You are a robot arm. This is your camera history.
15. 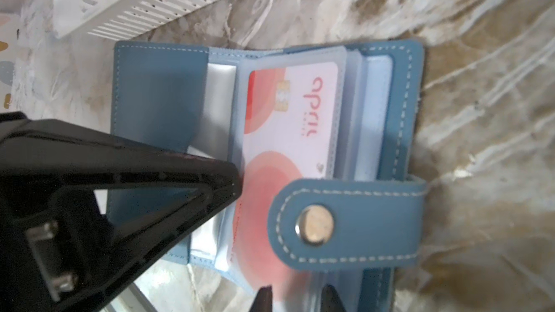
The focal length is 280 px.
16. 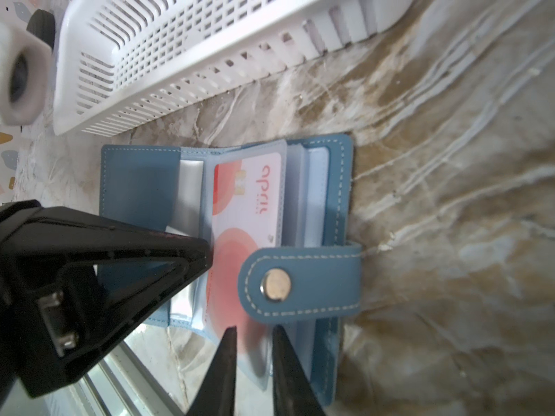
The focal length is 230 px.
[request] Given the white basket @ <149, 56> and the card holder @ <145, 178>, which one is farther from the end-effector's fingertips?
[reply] white basket
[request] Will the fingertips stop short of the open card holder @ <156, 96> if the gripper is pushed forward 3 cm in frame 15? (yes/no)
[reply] Yes.
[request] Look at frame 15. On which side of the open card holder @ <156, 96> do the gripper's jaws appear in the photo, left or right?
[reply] right
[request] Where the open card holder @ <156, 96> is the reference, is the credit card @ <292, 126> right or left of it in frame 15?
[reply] right
